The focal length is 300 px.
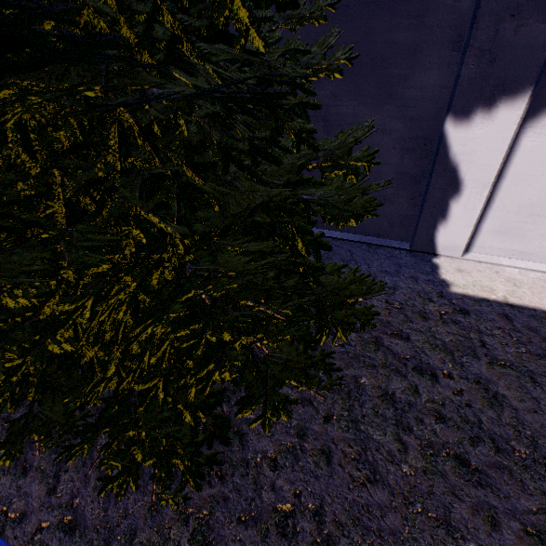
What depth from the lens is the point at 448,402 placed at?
13.4ft

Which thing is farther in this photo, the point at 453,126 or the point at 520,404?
the point at 453,126

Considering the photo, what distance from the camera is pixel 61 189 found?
2349 mm

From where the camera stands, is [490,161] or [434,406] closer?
[434,406]

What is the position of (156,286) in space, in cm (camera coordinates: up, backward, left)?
(-13, -325, 127)

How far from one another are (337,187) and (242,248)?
2.44 m

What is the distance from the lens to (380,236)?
258 inches

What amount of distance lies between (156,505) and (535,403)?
4.94 m

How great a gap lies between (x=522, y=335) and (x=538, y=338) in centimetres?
21

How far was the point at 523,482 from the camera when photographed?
3416 mm

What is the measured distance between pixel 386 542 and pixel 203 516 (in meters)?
1.99

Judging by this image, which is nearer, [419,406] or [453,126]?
[419,406]

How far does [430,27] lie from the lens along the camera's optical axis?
399 cm

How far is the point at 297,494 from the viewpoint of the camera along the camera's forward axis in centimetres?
354

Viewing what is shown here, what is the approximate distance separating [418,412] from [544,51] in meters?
4.86

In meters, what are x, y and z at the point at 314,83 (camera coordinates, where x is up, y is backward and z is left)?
(3.27, -4.99, -0.72)

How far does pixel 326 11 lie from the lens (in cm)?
429

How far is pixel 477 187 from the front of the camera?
4951mm

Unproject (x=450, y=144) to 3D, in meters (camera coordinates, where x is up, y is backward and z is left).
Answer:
(2.06, -4.67, -2.83)

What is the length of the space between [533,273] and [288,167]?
205 inches

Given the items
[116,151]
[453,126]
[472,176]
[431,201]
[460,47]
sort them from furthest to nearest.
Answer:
[431,201] → [472,176] → [453,126] → [460,47] → [116,151]

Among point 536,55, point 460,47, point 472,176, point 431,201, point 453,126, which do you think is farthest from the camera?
point 431,201

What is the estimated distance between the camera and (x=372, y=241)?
656 centimetres
